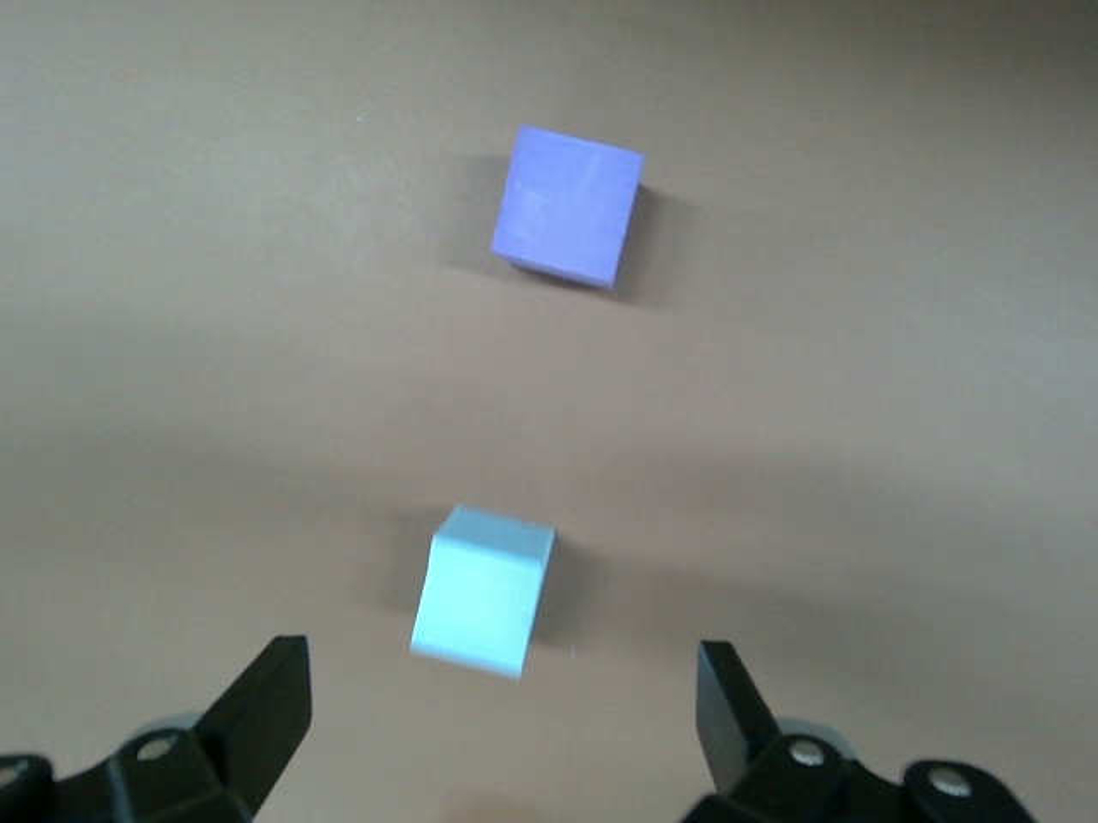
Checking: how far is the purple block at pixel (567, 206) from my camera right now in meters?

0.316 m.

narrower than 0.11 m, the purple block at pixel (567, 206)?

Yes.

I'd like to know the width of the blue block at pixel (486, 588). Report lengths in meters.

0.056 m.

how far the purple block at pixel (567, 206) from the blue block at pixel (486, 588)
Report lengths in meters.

0.189 m.

